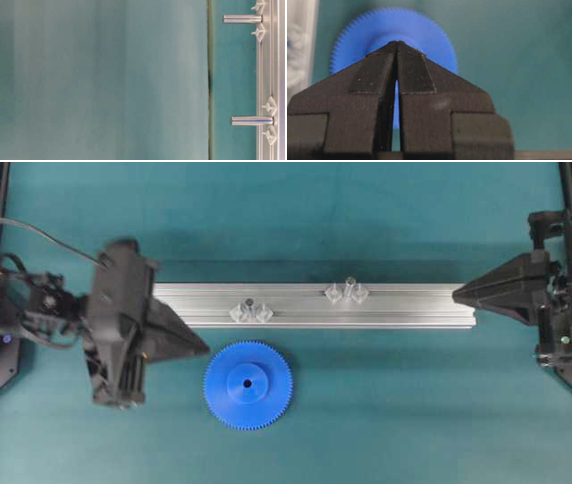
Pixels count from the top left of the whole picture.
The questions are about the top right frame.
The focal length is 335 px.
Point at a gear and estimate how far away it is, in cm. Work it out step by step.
Pixel: (359, 37)
Endpoints: (336, 41), (449, 40)
Span in the image = √((449 − 336)² + (41 − 40)²) = 113 px
Actual span ≈ 11.6 cm
Distance = focal length × actual span ÷ span in the image = 335 × 11.6 ÷ 113 = 34.4 cm
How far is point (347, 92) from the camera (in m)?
0.099
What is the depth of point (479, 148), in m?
0.078
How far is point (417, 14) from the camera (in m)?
0.360
